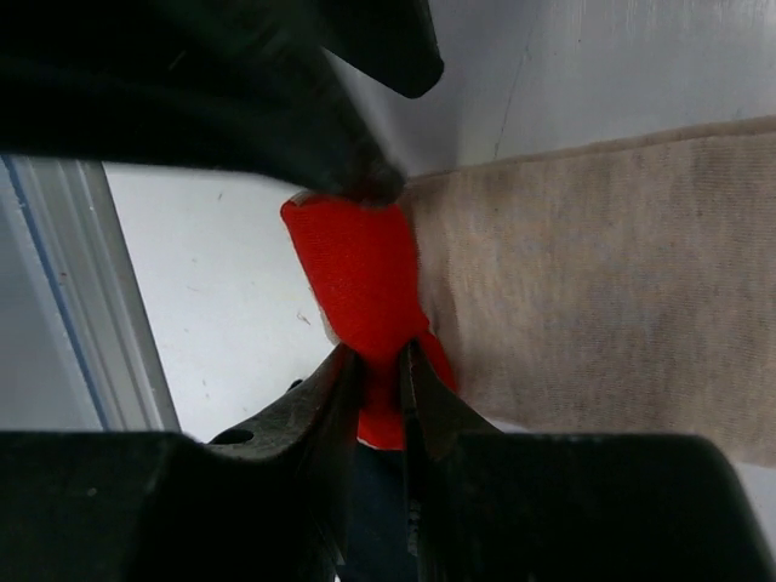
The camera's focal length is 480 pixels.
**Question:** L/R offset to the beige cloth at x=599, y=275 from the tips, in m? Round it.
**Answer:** 0.06 m to the right

